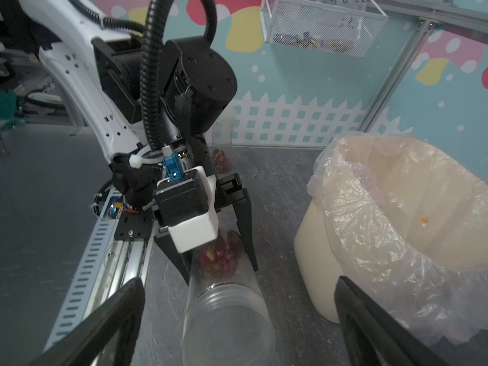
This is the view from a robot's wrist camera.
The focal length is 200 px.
> fingertips to the jar at [228, 310], full move in tool frame pls
Give it in centimeters. Answer in a sentence.
Move 0.9 cm to the left, 4.7 cm down and 2.2 cm forward.
> Straight-line distance, gripper fingertips to the moldy dried flower tea at [221, 253] in centimeters? Tell me briefly.
Estimated at 10.7 cm.
> How far ahead of the fingertips, along the gripper's axis, is the cream bin at [316, 253] in centimeters? Tell me briefly.
Around 20.4 cm forward.
